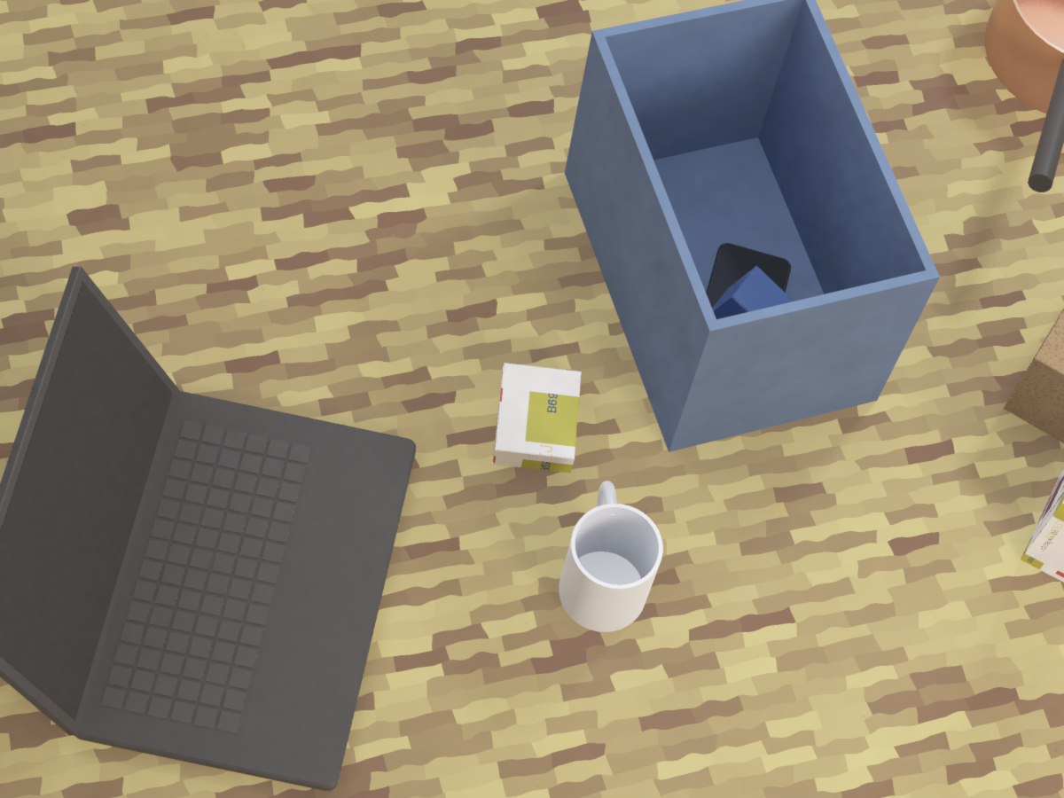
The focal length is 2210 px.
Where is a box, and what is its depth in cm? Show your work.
Pixel: (537, 418)
Endpoints: (532, 468), (542, 367)
Span in pixels = √((542 − 532)² + (468 − 367)²) = 101 px
Physical span ≈ 9.1 cm
Depth = focal length × physical span ÷ span in pixels = 2210 × 9.1 ÷ 101 = 199.1 cm
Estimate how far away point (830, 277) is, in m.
2.006
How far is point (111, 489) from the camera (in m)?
1.808
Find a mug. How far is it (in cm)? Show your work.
Pixel: (610, 559)
Endpoints: (586, 627), (631, 507)
Span in pixels = √((631 − 586)² + (627 − 507)²) = 128 px
Physical span ≈ 11.2 cm
Depth = focal length × physical span ÷ span in pixels = 2210 × 11.2 ÷ 128 = 193.4 cm
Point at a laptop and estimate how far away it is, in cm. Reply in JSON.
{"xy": [189, 559], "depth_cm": 184.4}
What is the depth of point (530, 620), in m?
1.860
